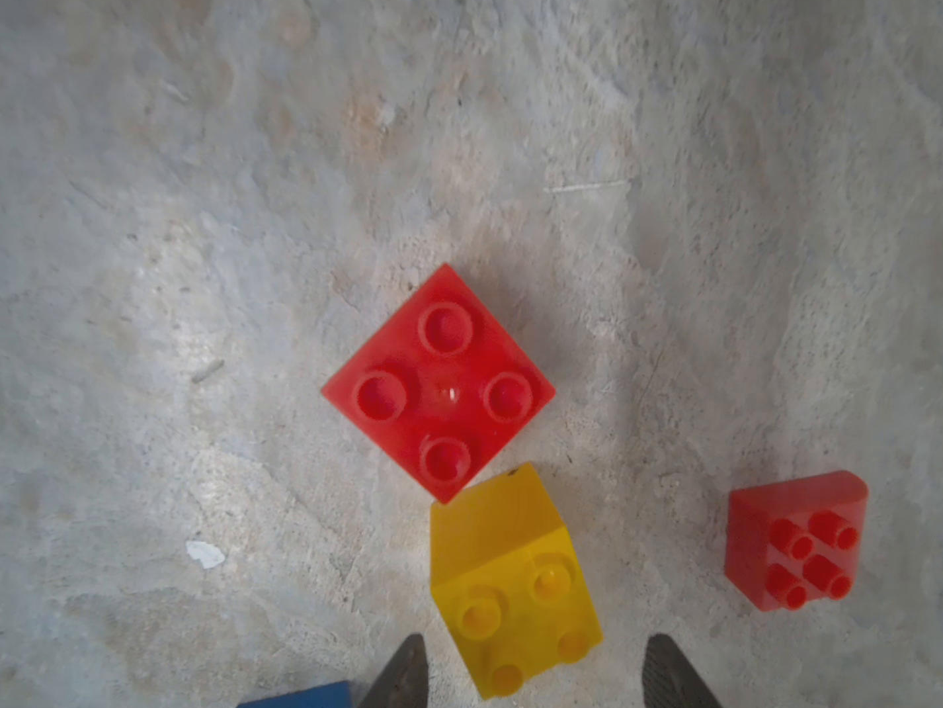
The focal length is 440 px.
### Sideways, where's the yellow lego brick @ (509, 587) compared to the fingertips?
0.7 centimetres left

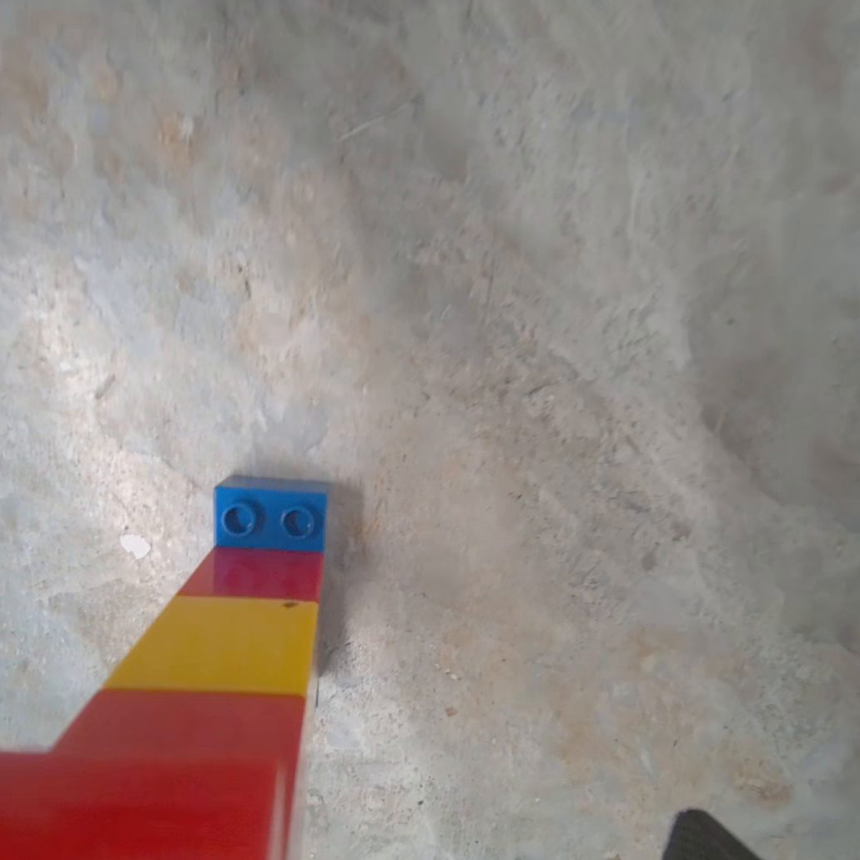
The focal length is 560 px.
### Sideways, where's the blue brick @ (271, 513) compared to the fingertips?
3.7 centimetres left

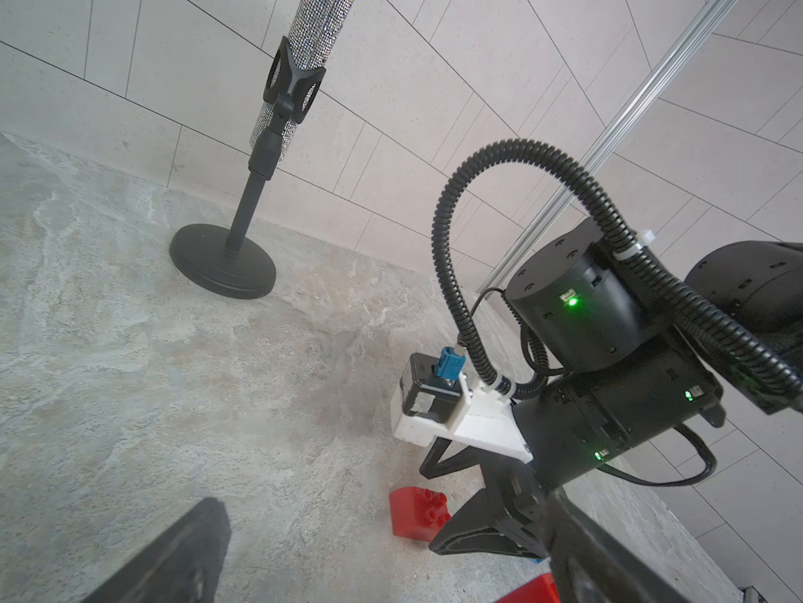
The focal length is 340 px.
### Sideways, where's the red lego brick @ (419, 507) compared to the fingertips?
2.4 centimetres right

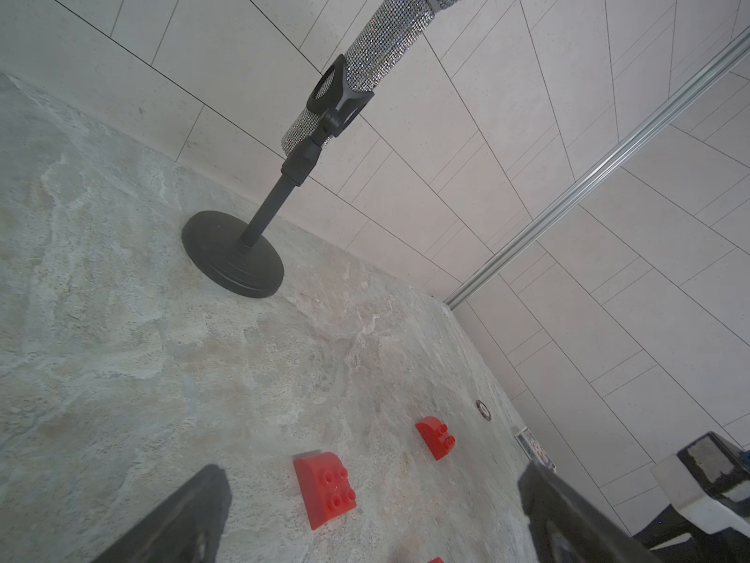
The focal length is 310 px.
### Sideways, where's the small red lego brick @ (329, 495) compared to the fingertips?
3.5 centimetres left

